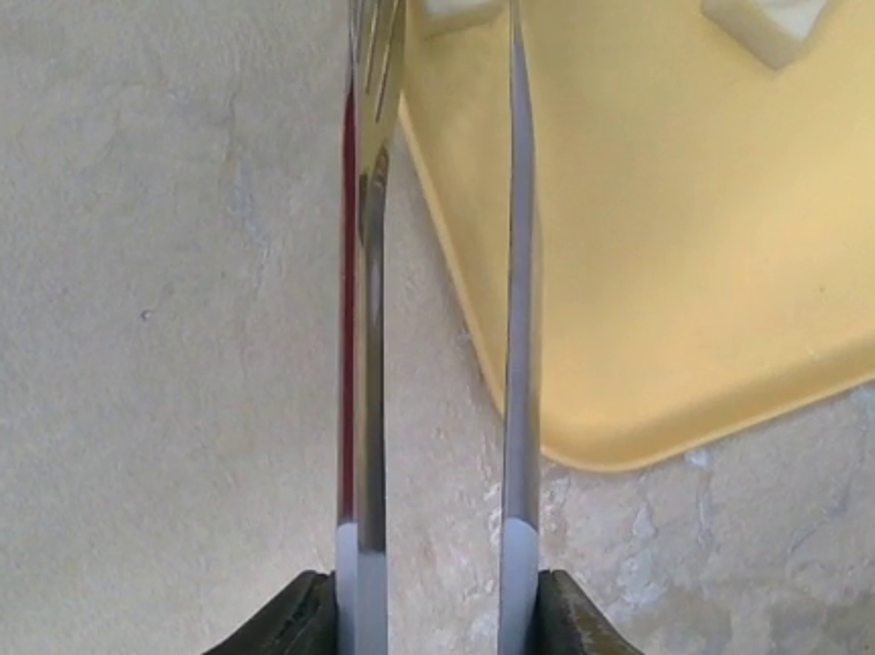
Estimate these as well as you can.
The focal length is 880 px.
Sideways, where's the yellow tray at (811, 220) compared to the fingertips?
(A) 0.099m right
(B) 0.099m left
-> A
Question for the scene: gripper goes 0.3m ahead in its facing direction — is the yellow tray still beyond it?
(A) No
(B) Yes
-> A
